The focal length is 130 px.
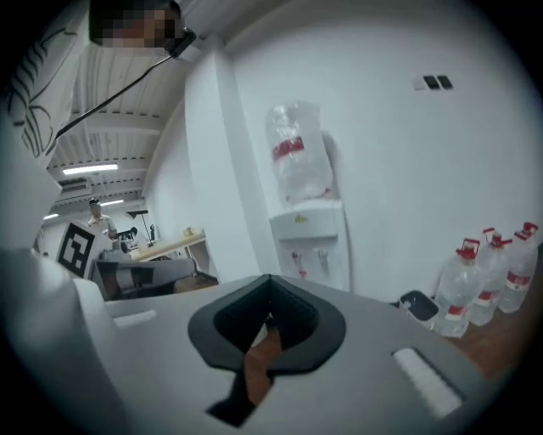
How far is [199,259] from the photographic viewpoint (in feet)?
5.600

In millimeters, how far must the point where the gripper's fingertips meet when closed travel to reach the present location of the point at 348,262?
438

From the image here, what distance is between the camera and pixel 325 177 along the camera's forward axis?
0.487m

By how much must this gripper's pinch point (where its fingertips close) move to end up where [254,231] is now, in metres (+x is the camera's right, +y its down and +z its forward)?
(-0.102, 0.042, 0.655)

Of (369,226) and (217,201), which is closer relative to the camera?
(369,226)

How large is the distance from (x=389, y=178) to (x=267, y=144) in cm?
75.3

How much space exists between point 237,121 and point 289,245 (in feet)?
2.921

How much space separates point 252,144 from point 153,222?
3.987 meters

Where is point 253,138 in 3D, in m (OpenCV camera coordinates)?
(-0.138, -0.558, 0.844)

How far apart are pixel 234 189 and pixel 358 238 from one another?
761 mm

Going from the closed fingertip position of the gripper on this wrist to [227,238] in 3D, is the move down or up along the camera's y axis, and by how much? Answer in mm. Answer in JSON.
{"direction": "down", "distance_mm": 102}

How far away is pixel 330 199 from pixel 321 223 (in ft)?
0.522

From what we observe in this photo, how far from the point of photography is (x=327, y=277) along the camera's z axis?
1.565ft

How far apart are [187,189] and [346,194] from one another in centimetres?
171.3

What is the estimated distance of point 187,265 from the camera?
0.468 feet

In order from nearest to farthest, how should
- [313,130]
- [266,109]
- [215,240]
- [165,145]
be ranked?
[313,130] < [266,109] < [215,240] < [165,145]

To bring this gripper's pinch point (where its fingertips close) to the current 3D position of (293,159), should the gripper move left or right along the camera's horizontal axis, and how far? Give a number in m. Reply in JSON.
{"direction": "right", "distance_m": 0.092}

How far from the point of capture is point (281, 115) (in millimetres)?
448

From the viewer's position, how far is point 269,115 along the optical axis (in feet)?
1.627

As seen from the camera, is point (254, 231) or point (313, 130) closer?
point (313, 130)

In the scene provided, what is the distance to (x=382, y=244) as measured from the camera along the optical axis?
56.7cm

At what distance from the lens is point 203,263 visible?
1.680 metres

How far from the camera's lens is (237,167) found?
727mm

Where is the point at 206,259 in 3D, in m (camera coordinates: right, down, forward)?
(-0.892, 0.596, 1.582)

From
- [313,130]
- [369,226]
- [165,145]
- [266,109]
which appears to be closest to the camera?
[313,130]

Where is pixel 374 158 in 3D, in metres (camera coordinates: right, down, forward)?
(0.515, -0.288, 0.512)

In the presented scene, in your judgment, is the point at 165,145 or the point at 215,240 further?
the point at 165,145
